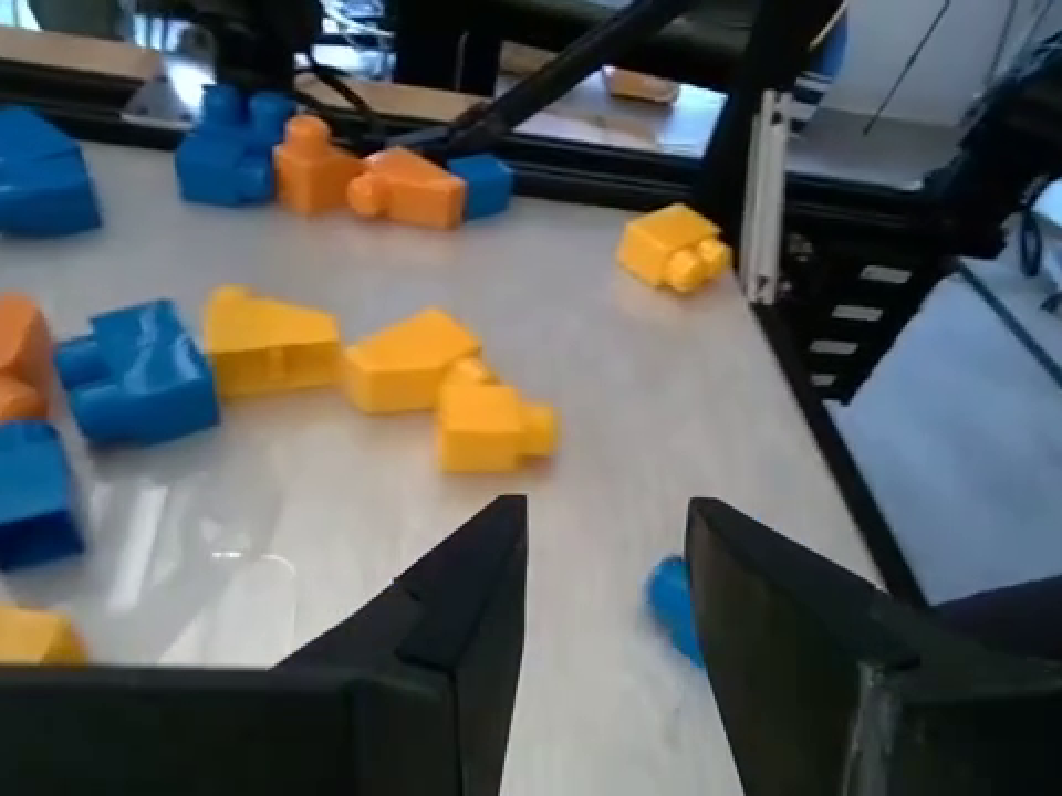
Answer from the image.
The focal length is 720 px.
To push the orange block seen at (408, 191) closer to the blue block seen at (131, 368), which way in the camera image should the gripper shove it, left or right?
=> Left
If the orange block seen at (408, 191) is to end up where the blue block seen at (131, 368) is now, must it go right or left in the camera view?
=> Left
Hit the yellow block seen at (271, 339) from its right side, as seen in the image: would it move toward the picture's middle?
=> No
